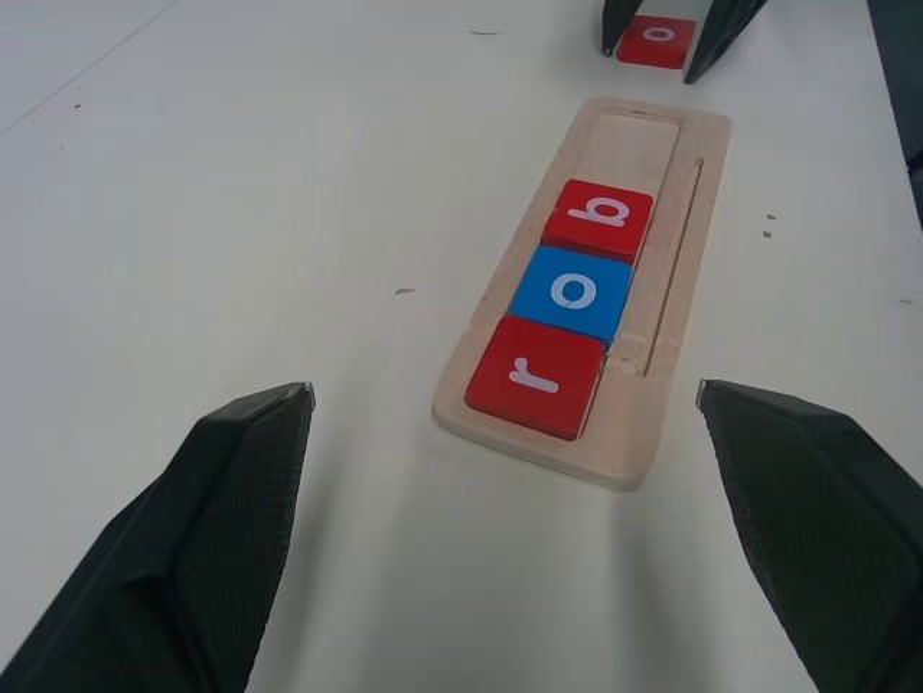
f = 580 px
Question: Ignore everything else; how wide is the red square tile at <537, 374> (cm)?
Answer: Around 3.1 centimetres

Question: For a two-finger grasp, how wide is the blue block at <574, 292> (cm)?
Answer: Around 3.1 centimetres

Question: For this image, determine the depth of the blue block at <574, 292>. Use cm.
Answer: Around 17.4 centimetres

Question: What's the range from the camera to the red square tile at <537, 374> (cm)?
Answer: Around 15.6 centimetres

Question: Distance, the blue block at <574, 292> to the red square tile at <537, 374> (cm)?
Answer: Around 3.3 centimetres

